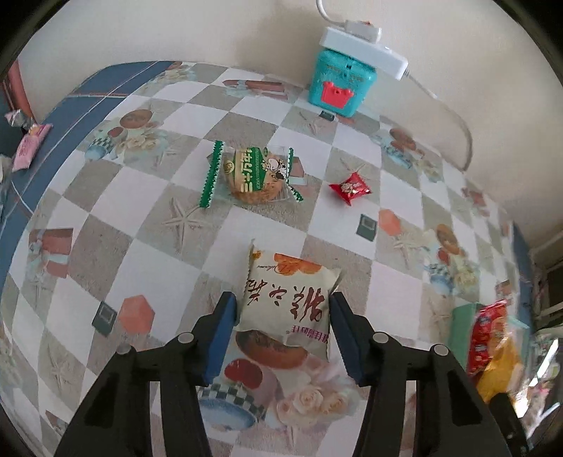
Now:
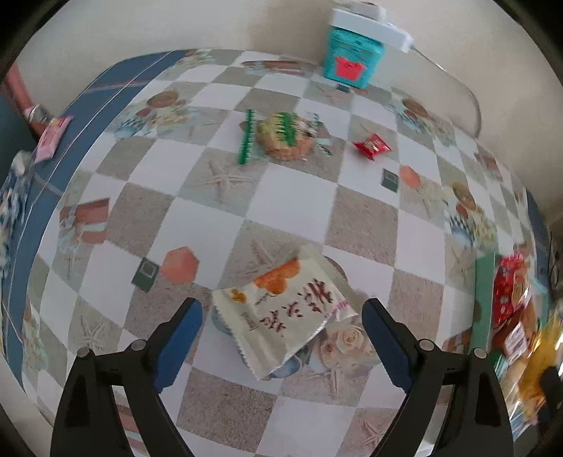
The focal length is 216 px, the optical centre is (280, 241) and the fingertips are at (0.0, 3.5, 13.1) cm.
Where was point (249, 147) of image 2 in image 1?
[213, 187]
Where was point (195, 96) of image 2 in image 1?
[168, 118]
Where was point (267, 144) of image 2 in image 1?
[232, 185]
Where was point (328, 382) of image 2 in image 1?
[284, 436]
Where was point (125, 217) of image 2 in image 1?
[86, 254]
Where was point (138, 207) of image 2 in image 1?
[98, 245]
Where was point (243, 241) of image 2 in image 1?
[199, 296]
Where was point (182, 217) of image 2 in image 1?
[139, 262]
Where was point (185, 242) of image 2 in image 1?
[141, 291]
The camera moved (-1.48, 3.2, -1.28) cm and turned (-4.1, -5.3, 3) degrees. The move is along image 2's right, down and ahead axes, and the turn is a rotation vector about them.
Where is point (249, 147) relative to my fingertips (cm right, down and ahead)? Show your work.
In image 1: (213, 187)
Lens distortion: too large to triangulate
Depth by eye: about 18.5 cm
Right of the camera: about -2.9 cm
Down from the camera: about -8.7 cm
From the fingertips = (right, down, depth) - fingertips = (-2.9, -8.7, 18.5) - (0.0, 3.5, 13.1) = (-2.9, -12.2, 5.4) cm
Between the fingers? no
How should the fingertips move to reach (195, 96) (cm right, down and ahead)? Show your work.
In image 1: (168, 118)
Lens distortion: too large to triangulate
Depth by eye: about 22.3 cm
Right of the camera: about -11.2 cm
Down from the camera: about -19.2 cm
From the fingertips = (right, down, depth) - fingertips = (-11.2, -19.2, 22.3) - (0.0, 3.5, 13.1) = (-11.2, -22.7, 9.2) cm
Between the fingers? no
